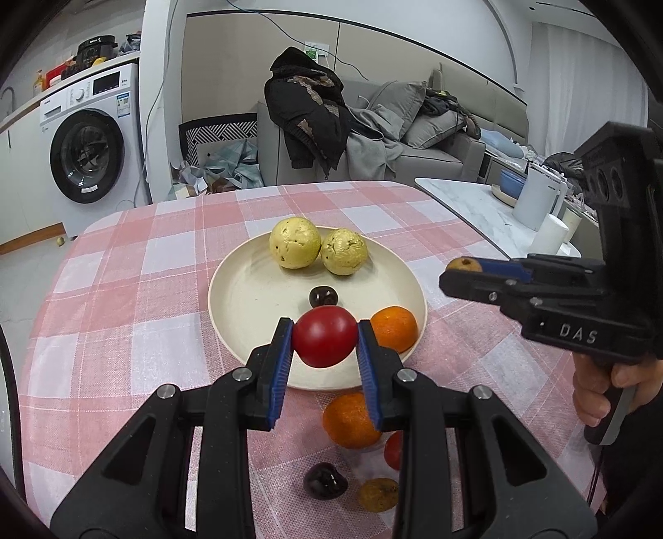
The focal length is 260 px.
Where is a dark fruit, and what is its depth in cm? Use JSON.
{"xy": [321, 294], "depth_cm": 22.0}
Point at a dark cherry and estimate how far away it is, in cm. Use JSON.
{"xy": [321, 476], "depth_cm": 10.7}
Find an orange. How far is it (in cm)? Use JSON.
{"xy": [346, 421], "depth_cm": 12.7}
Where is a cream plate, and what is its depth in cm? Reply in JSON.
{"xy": [252, 290], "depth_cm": 24.1}
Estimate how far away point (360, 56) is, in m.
1.485
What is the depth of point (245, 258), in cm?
25.9
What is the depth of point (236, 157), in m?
1.550
